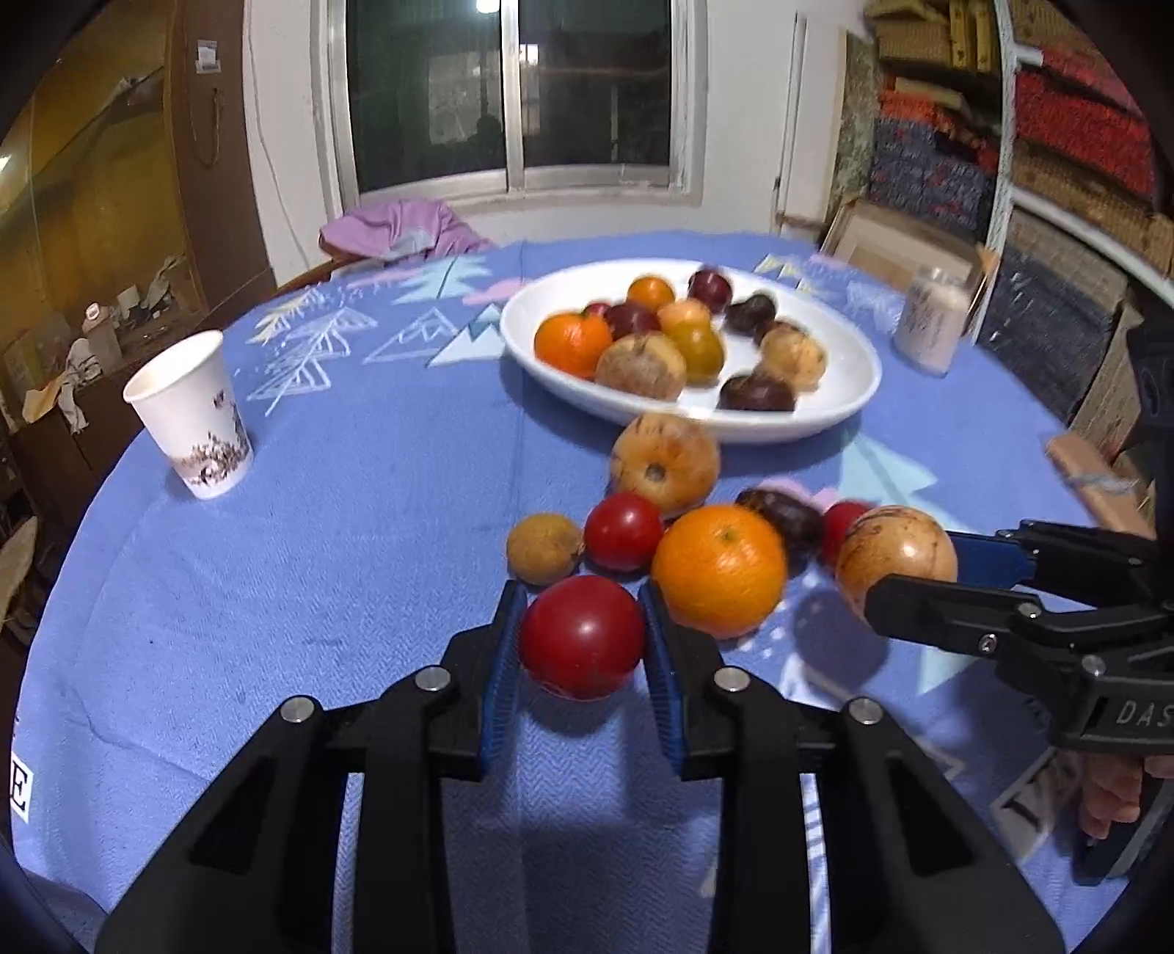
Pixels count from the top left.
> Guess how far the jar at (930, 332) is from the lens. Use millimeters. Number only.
294
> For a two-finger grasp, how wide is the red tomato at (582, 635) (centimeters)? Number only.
3.0
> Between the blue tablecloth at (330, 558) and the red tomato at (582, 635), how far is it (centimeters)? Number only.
13.9
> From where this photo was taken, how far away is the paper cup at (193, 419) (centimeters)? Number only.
17.8
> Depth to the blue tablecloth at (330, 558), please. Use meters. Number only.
0.180
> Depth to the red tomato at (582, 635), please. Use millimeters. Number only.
99
